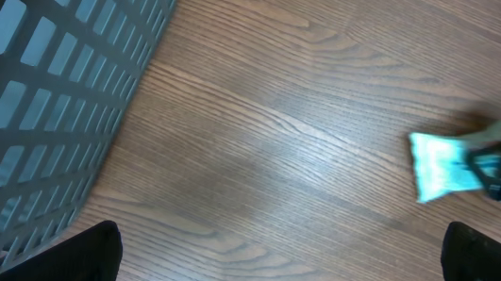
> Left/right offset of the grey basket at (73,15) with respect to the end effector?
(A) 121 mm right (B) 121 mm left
B
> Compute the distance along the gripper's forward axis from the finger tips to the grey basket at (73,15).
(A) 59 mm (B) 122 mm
B
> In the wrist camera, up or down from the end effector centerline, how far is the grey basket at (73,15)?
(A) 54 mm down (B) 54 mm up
B
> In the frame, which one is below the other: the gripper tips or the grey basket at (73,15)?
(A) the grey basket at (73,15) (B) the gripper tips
B
